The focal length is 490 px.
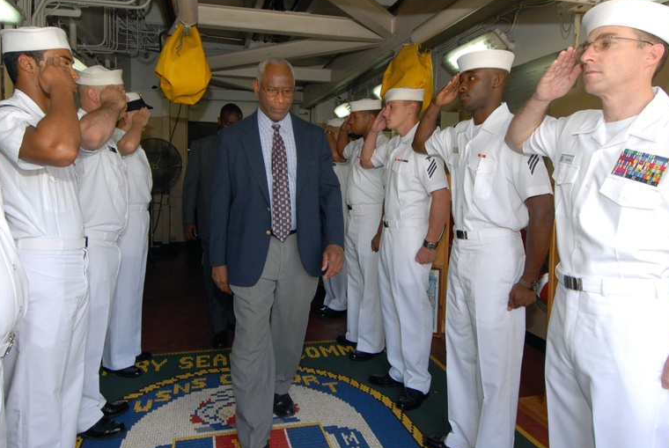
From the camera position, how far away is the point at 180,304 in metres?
6.22

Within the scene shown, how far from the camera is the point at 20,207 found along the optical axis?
6.82 feet

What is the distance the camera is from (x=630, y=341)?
1813mm

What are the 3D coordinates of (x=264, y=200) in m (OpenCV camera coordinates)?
(-0.39, -0.13, 2.72)

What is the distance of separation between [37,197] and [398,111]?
2.78 metres

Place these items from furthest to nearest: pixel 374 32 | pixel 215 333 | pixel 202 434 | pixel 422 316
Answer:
pixel 374 32 > pixel 215 333 > pixel 422 316 > pixel 202 434

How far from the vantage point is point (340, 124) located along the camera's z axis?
22.5 feet

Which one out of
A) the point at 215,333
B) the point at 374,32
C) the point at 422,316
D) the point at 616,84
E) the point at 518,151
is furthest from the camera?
the point at 374,32

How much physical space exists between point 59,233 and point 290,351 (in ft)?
4.89

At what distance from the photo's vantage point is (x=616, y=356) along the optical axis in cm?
183

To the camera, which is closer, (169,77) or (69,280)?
(69,280)

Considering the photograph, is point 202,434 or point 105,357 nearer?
point 202,434

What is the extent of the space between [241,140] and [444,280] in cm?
323

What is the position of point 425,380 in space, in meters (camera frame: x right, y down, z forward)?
(0.66, 1.14, 3.70)

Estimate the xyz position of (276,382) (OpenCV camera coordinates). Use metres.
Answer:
(-0.38, 1.03, 3.25)

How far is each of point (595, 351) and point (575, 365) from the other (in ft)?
0.43

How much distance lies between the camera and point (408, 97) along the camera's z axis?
13.2 ft

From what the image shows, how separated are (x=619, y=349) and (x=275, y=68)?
2076 millimetres

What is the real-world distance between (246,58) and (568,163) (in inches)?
212

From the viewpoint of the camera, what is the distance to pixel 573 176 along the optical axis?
2.07m

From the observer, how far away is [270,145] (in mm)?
2816

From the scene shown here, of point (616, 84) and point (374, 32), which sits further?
point (374, 32)

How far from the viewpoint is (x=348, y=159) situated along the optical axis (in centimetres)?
597
